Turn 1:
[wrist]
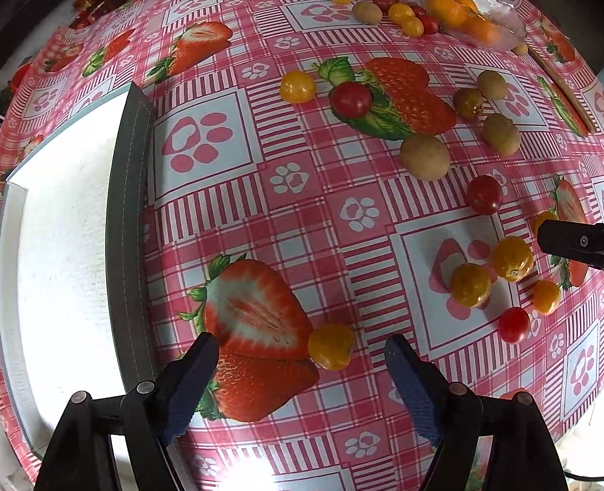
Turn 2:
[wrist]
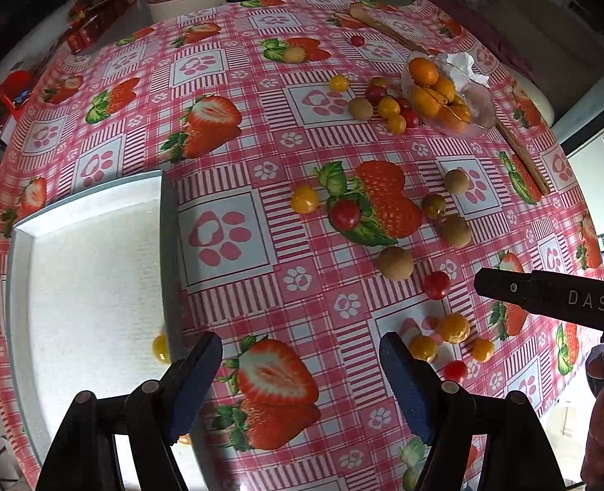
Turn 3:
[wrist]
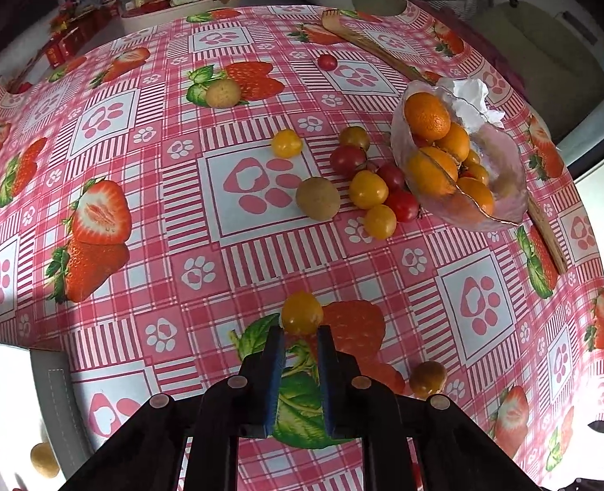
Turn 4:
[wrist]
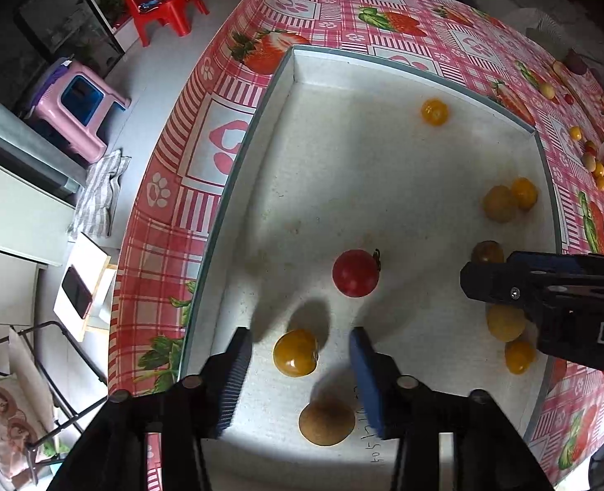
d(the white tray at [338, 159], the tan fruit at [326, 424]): 15 cm
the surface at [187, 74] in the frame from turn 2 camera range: 24 cm
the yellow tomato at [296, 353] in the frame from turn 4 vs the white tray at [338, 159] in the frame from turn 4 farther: The white tray
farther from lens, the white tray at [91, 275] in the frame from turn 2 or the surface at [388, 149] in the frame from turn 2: The surface at [388, 149] in the frame from turn 2
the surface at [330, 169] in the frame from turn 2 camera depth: 21 cm
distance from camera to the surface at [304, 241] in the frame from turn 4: 14 cm
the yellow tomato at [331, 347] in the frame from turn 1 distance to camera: 10 cm
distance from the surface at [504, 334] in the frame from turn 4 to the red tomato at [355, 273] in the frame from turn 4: 10 cm
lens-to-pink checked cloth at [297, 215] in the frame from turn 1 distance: 13 cm
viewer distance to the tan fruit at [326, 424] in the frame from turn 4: 9 cm
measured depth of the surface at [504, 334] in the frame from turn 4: 11 cm
